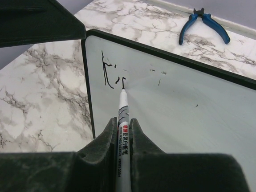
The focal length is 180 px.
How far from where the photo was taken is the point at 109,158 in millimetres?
81

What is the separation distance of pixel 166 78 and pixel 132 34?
0.360 m

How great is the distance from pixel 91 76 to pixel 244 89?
165mm

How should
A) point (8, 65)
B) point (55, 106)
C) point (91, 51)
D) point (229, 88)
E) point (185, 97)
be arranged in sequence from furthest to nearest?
point (8, 65) → point (55, 106) → point (91, 51) → point (185, 97) → point (229, 88)

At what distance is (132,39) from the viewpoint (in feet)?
1.580

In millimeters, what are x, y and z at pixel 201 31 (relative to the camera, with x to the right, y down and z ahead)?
(197, -172, 462)

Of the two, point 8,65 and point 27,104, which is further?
point 8,65

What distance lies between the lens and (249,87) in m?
0.127

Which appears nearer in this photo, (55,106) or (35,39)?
(35,39)

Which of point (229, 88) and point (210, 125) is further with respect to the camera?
point (210, 125)

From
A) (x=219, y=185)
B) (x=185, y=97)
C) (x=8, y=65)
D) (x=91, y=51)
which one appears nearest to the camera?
(x=219, y=185)

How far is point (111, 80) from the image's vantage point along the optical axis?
8.21 inches

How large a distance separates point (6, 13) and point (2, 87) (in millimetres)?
403

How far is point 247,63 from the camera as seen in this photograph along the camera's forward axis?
390 millimetres

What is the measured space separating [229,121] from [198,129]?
3.3 centimetres

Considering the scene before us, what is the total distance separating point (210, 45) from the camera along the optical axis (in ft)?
1.421

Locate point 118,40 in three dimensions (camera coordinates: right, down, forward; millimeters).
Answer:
(-9, -54, 170)

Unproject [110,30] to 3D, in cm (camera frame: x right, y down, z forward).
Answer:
(-5.2, -19.1, 51.3)

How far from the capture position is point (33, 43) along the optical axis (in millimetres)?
139

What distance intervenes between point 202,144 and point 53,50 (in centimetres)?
46.6

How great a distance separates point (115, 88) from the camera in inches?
8.36

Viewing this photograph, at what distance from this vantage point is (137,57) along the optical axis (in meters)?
0.171

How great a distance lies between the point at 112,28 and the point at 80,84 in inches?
8.04
